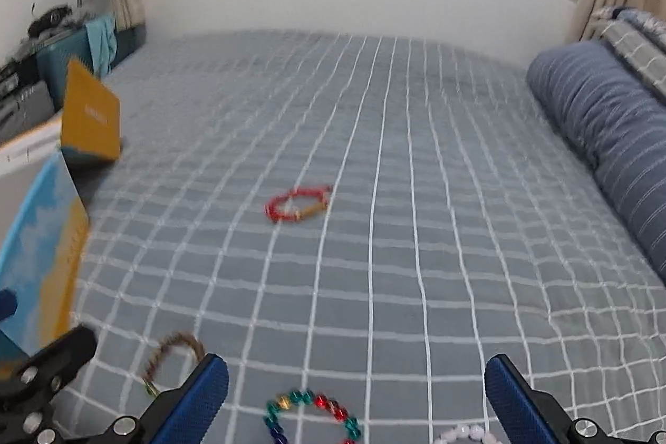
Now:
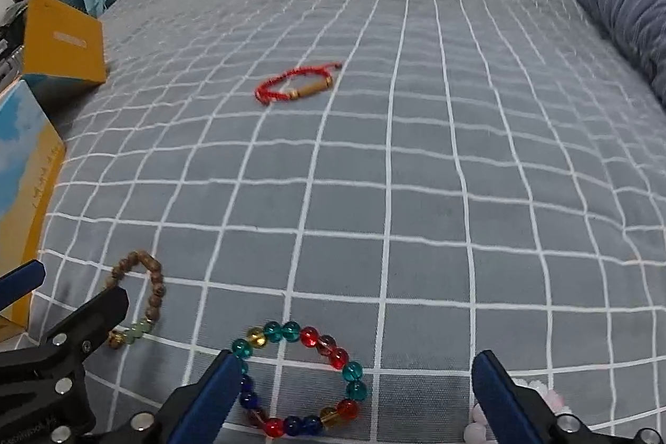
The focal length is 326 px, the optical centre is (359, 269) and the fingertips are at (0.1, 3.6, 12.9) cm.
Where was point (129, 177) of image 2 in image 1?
[163, 268]
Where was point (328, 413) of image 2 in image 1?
out of view
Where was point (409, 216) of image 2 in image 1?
[386, 318]
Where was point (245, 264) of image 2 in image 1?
[272, 350]
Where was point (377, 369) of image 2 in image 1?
[367, 421]
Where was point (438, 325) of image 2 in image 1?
[408, 391]
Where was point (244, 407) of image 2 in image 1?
out of view
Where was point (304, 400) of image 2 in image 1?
[319, 441]
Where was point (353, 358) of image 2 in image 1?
[350, 414]
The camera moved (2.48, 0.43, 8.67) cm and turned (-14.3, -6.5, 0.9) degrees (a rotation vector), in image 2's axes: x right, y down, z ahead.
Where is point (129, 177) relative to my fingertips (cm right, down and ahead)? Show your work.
Same point in image 1: (163, 268)
Lens distortion: too large to triangulate
Estimated depth ≈ 21.1 cm
Right of the camera ≈ -19.0 cm
Down from the camera ≈ -7.6 cm
Offset = (right, down, depth) − fingertips = (-19.0, -7.6, 21.1) − (0.1, 3.6, 12.9) = (-19.1, -11.2, 8.2) cm
Would the fingertips close on that exact spot? no
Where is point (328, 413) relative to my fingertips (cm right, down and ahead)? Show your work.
Same point in image 1: out of view, so can't triangulate
Estimated depth ≈ 14.1 cm
Right of the camera ≈ -1.4 cm
Down from the camera ≈ 6.7 cm
Offset = (right, down, depth) − fingertips = (-1.4, 6.7, 14.1) − (0.1, 3.6, 12.9) = (-1.5, 3.1, 1.2) cm
Would the fingertips close on that exact spot? no
